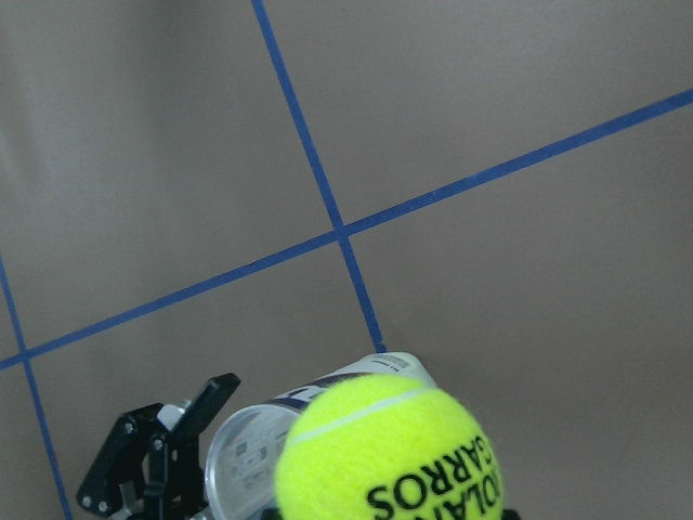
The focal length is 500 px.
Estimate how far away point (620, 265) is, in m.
0.377
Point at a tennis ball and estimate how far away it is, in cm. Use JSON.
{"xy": [383, 449], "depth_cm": 12.5}
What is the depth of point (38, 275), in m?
0.555
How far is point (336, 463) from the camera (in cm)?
12.6
